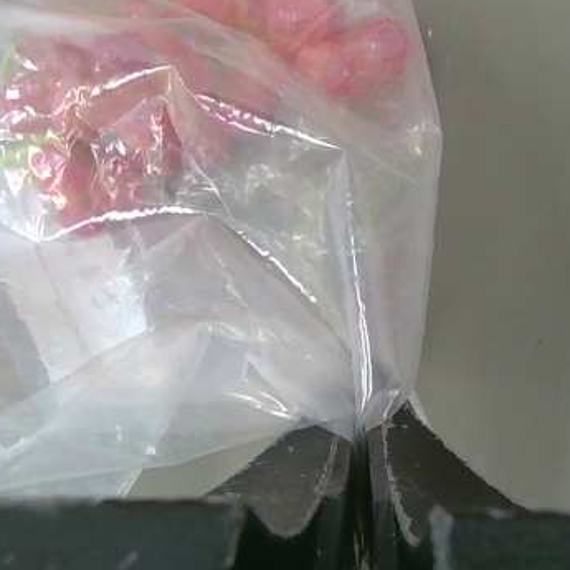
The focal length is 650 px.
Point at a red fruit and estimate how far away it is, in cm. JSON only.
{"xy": [304, 17], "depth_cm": 21.9}
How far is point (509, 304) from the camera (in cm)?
20.1
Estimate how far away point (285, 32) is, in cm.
22.0
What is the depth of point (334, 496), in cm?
7.7
